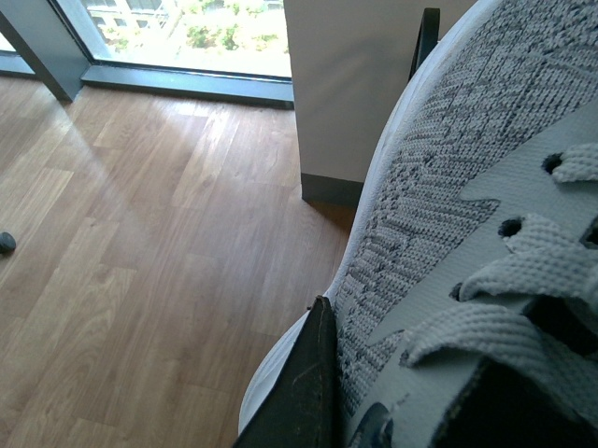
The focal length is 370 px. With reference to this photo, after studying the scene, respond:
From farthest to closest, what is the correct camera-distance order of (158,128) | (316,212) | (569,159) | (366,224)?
(158,128) → (316,212) → (366,224) → (569,159)

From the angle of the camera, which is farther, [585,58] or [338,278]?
[338,278]

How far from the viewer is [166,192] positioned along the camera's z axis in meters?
0.98

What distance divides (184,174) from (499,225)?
3.332 ft

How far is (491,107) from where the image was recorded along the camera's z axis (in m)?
0.08

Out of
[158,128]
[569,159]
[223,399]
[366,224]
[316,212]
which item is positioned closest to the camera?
[569,159]

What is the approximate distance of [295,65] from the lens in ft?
1.95

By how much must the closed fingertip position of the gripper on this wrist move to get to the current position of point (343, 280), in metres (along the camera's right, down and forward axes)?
(0.003, -0.008, -0.007)

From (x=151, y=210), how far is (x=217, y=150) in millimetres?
246

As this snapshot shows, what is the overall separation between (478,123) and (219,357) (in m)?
0.75

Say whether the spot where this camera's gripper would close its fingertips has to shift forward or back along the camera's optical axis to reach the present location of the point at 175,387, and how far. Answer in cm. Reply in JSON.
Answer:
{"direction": "forward", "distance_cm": 62.5}

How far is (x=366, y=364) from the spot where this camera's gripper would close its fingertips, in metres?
0.03

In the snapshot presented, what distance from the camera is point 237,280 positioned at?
0.83 meters

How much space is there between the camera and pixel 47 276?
88.0cm

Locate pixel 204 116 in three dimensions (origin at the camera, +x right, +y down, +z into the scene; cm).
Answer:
(-28.5, -34.2, 112.8)

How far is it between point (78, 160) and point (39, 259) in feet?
1.07

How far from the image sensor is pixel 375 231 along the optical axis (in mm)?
92

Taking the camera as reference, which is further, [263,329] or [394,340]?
[263,329]

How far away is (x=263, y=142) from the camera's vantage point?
1.05 metres

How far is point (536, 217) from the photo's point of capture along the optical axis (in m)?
0.06

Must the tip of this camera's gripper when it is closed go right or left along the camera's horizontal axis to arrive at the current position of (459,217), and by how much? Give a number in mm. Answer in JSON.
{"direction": "right", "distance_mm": 23}

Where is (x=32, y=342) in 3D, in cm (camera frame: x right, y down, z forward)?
(-57.6, 24.6, 80.0)

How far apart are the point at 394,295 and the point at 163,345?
2.589ft

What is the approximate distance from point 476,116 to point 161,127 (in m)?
1.16

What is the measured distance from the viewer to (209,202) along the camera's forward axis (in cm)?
95.3

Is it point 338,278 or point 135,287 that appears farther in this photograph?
point 135,287

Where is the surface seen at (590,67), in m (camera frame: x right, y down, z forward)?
(0.057, -0.031, 0.072)
